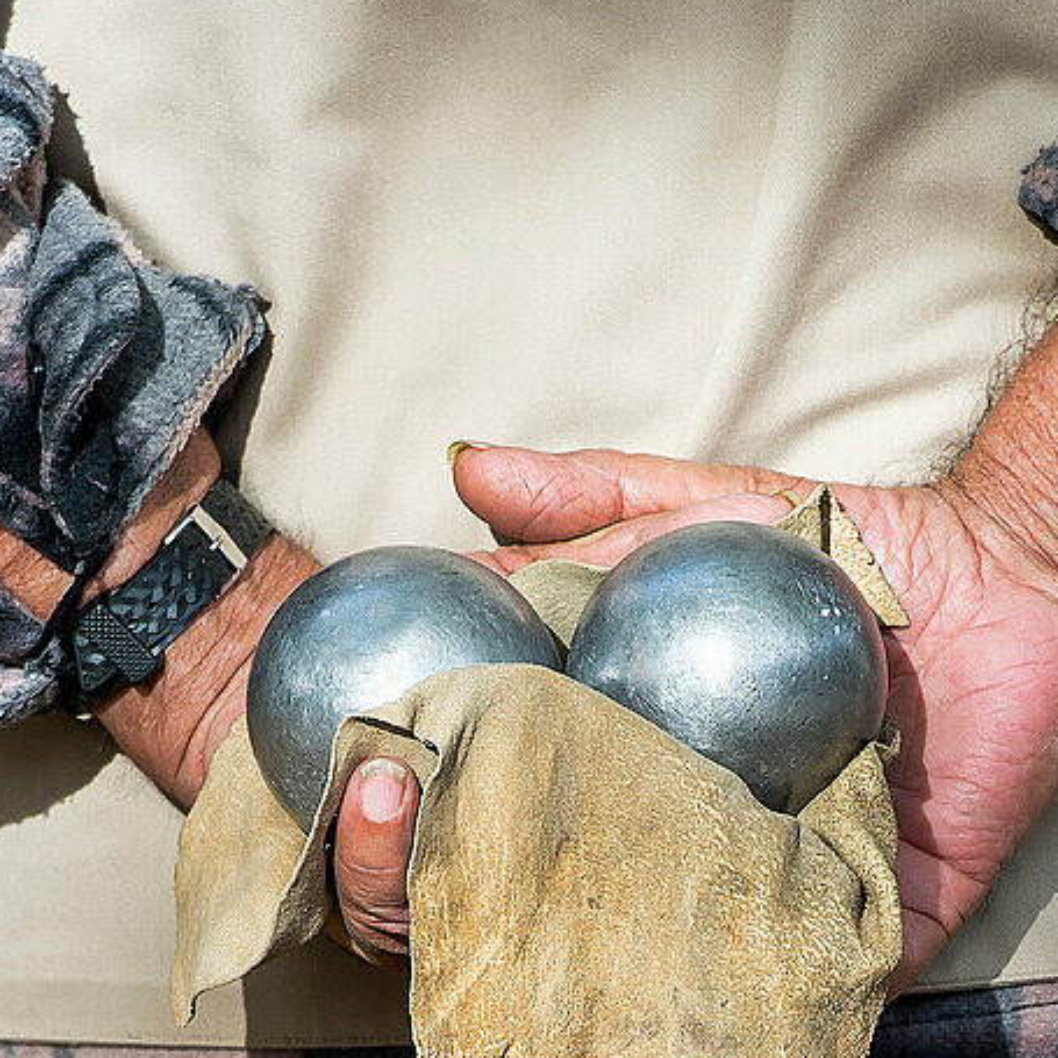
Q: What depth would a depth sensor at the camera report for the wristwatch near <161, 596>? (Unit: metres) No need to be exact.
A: approximately 0.93 m
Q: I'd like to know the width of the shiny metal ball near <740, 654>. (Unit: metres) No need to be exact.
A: approximately 0.07 m
